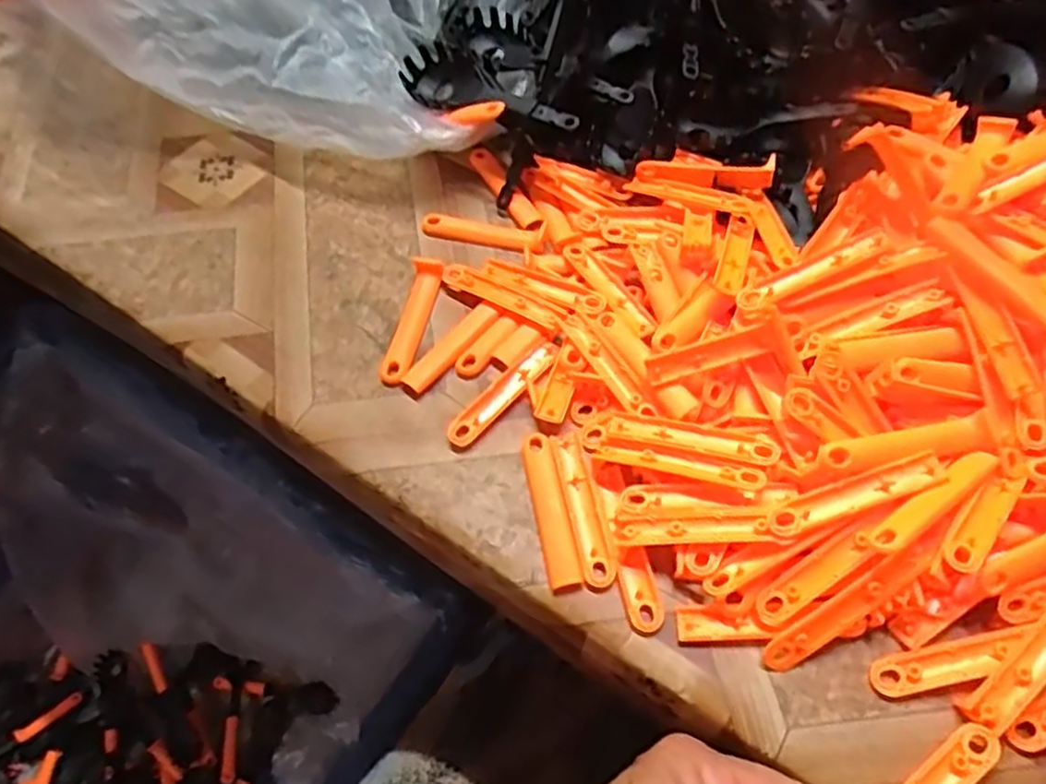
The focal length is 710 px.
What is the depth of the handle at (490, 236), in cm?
41.6
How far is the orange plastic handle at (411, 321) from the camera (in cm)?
38.8
